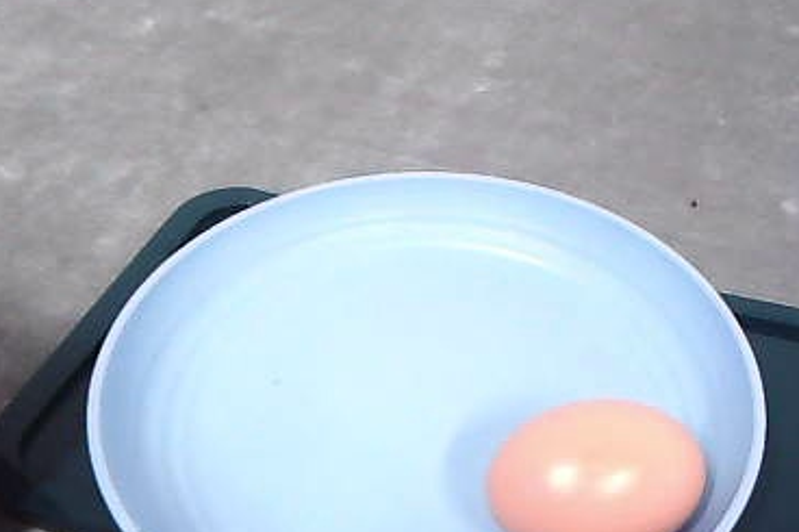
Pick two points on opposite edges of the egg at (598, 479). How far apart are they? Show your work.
True span ≈ 5.8 cm
Opposite edges: (487, 479), (704, 479)
Span in pixels = 704 - 487 = 217 px
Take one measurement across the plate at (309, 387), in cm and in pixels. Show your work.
True span ≈ 19.3 cm
Opposite edges: (87, 414), (763, 409)
Span in pixels = sqrt((763 - 87)^2 + (414 - 409)^2) = 676 px
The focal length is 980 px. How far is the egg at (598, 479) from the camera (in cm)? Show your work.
Distance = focal length * true span / span in pixels = 980 * 5.8 / 217 = 26.2 cm
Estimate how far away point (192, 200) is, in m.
0.39
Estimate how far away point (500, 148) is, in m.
0.43
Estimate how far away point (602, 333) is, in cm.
33.2
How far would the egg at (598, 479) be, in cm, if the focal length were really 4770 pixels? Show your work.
Distance = focal length * true span / span in pixels = 4770 * 5.8 / 217 = 127.5 cm
